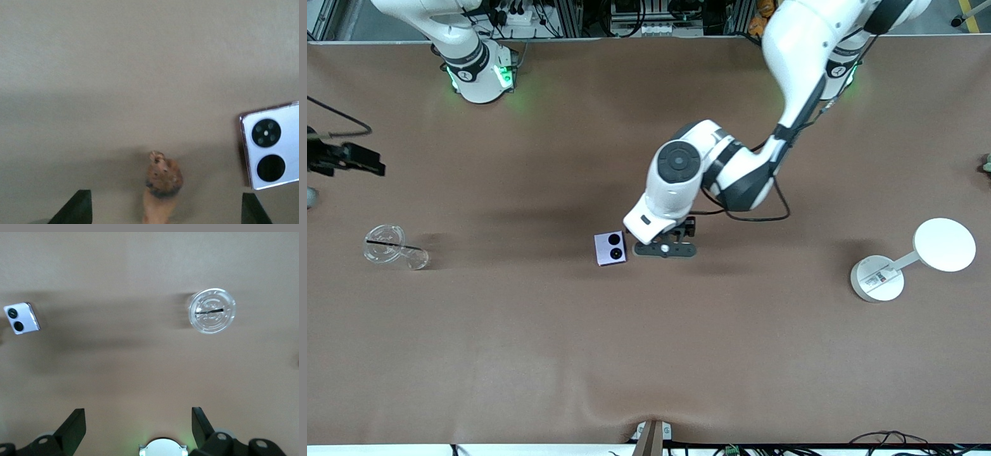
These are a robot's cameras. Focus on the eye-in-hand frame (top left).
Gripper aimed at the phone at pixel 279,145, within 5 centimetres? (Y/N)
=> N.
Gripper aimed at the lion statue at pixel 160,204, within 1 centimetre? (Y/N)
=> N.
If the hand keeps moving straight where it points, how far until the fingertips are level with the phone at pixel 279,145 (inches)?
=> 4.1 inches.
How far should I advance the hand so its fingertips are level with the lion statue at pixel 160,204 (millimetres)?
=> 58 millimetres.
